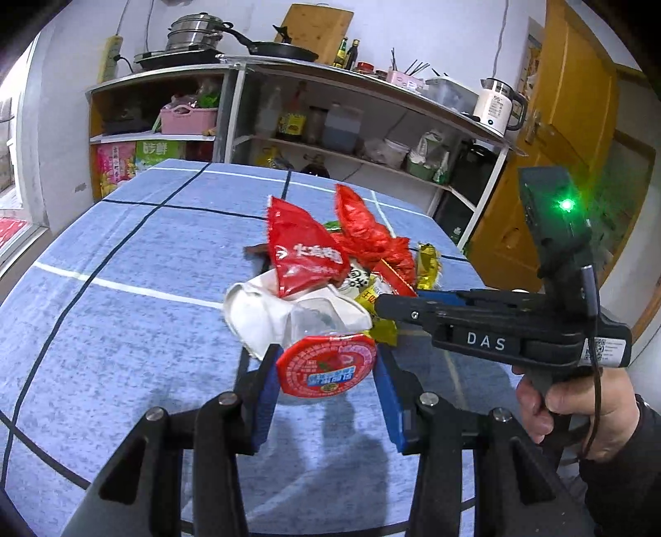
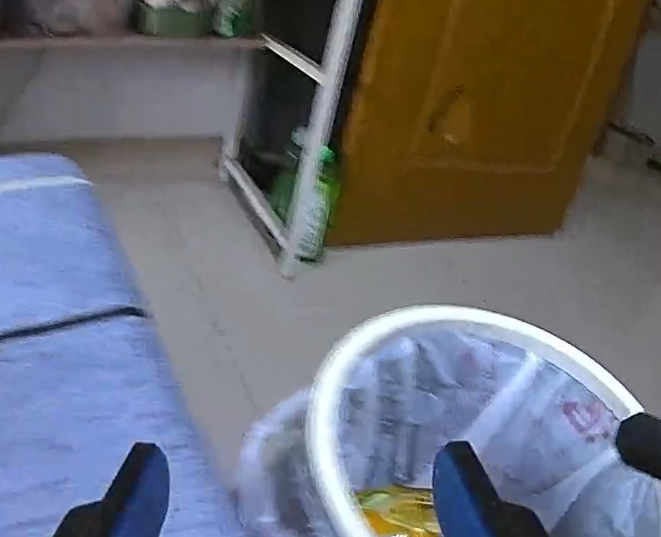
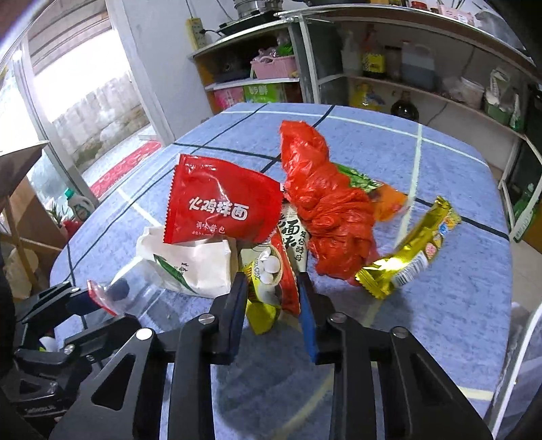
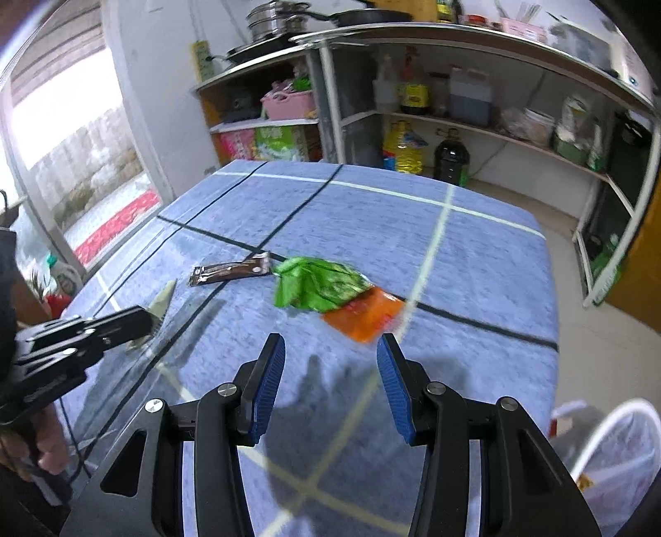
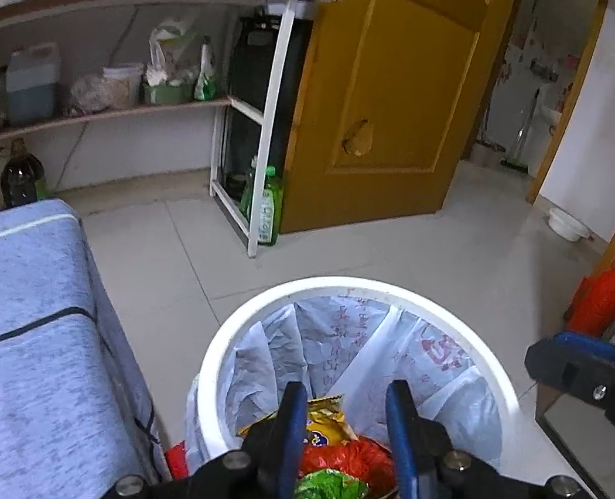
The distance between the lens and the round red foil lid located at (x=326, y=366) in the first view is 10.1 centimeters.
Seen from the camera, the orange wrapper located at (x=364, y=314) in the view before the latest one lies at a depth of 19.0 centimeters.
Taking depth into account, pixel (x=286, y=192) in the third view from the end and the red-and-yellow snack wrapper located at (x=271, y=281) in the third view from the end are 7.4 centimeters apart.
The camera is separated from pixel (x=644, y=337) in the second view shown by 124.9 centimeters.
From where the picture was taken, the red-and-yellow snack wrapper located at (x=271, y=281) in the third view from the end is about 11.8 centimeters away.
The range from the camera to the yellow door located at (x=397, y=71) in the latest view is 100.4 centimeters.
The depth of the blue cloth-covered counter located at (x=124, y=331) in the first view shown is 13.6 centimeters.
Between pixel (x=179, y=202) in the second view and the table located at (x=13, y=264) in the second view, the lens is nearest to the table located at (x=13, y=264) in the second view.
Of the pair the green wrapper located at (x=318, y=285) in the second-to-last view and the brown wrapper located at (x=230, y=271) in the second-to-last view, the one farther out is the brown wrapper.
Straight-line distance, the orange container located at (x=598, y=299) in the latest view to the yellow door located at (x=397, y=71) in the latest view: 92.8 centimeters.
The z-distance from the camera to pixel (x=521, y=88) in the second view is 119.8 centimeters.
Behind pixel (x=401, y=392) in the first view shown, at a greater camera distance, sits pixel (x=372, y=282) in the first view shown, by 13.7 centimeters.
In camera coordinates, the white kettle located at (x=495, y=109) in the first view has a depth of 60.6 centimeters.
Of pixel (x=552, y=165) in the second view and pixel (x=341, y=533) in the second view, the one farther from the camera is pixel (x=552, y=165) in the second view.
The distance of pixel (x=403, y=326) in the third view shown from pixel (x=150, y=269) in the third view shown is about 18.5 centimeters.
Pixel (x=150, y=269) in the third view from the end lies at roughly 13.7 centimeters from the camera.
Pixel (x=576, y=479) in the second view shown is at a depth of 35.7 centimeters.
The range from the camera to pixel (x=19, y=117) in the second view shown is 106.7 centimeters.
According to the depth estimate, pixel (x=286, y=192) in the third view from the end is 16.2 centimeters from the camera.
